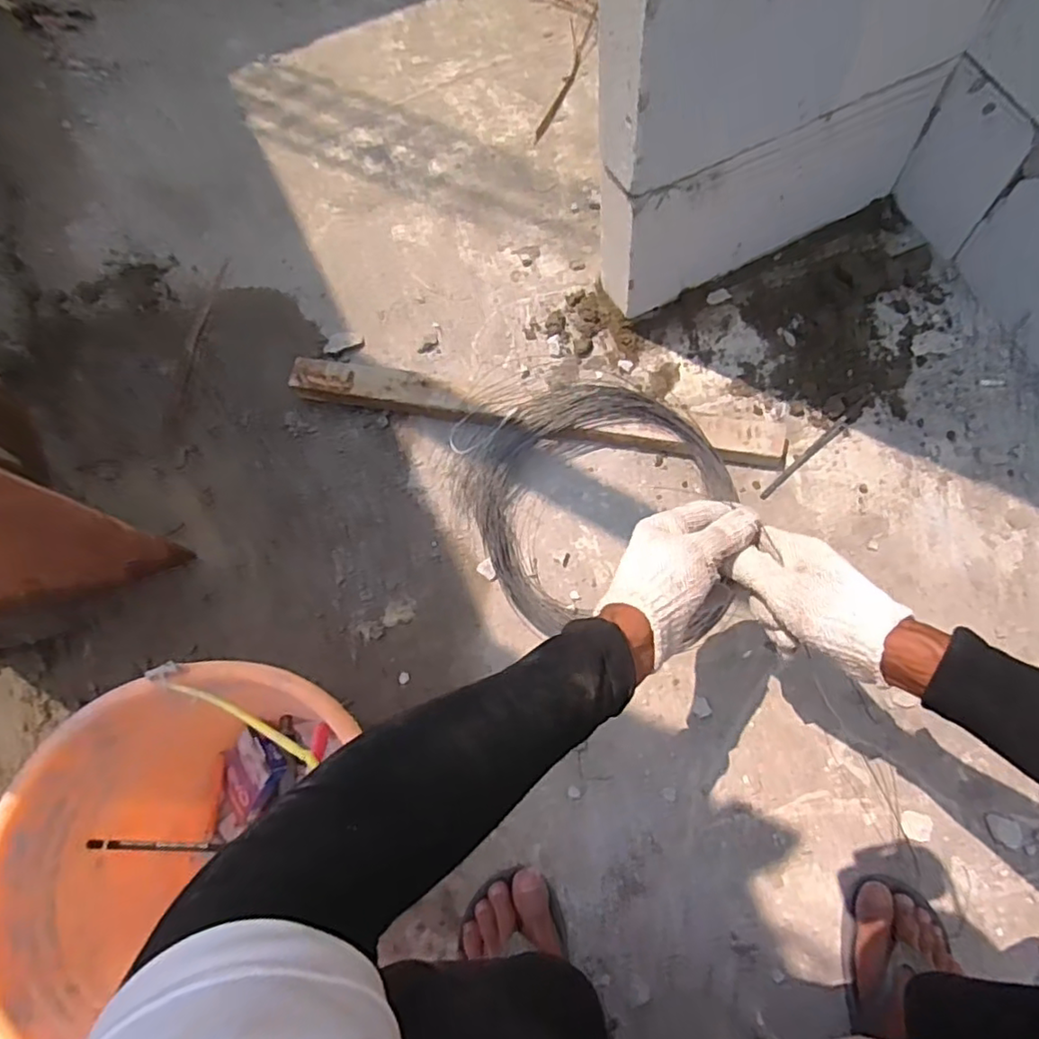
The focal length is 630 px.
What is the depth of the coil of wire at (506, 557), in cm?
74.5
